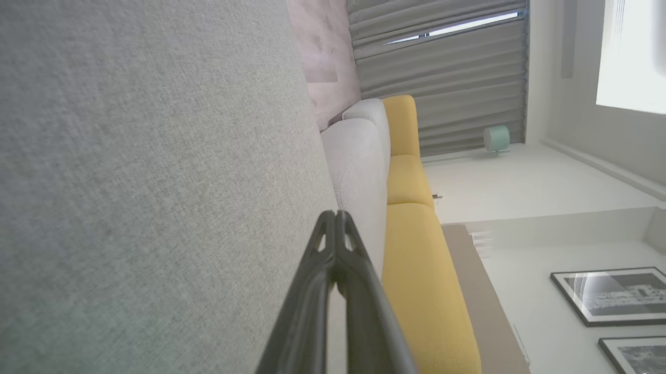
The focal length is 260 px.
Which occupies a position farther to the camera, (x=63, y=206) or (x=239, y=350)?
(x=239, y=350)

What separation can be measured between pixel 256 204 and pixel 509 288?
6.386 feet

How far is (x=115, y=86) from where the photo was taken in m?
0.112

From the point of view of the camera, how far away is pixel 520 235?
73.49 inches

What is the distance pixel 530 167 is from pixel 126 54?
129.01 inches

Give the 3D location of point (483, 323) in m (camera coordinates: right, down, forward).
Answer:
(0.692, 0.580, 1.143)

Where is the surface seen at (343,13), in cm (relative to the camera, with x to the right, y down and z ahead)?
(11.5, -207.9, 280.1)

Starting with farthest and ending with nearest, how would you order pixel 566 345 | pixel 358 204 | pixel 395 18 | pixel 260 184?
pixel 395 18, pixel 566 345, pixel 358 204, pixel 260 184

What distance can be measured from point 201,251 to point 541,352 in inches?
67.52

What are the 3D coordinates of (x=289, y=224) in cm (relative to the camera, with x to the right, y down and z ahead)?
(-4.2, 2.6, 24.4)

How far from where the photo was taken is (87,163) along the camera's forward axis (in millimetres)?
100

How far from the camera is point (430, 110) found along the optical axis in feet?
11.207

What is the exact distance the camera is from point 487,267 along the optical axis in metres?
1.817

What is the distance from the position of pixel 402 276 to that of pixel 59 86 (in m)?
1.143

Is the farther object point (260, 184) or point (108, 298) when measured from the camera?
point (260, 184)

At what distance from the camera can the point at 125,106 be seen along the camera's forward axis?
11.5 centimetres

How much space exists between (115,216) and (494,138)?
3.505m

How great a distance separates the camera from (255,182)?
0.202m

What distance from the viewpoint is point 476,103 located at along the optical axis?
3261mm

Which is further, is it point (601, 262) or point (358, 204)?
point (601, 262)

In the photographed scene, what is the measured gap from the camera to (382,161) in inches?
55.85

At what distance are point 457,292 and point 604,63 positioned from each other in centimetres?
282.2

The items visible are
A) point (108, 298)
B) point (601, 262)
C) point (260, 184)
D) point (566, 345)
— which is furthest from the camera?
point (601, 262)
